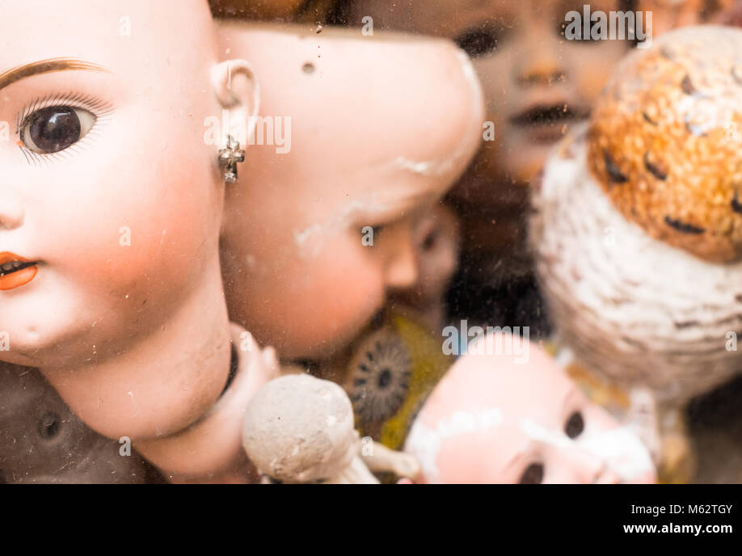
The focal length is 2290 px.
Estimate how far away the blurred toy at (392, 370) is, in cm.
53.3
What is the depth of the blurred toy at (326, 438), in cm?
50.5
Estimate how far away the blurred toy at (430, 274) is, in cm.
53.8
